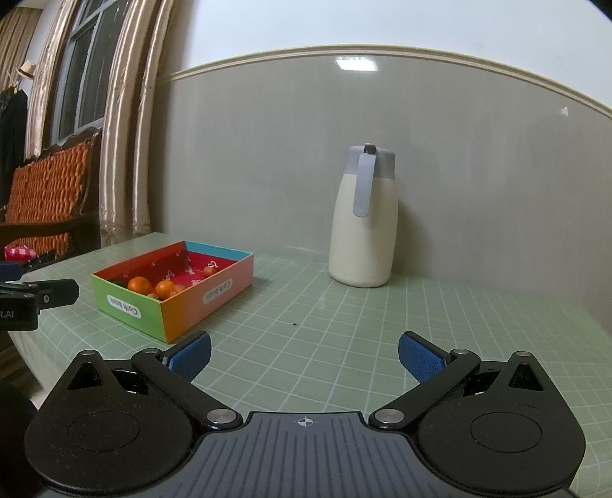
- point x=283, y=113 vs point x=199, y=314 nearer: Point x=199, y=314.
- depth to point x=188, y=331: 35.3 centimetres.
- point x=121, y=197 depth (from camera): 76.4 centimetres.
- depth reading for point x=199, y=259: 55.0 centimetres.
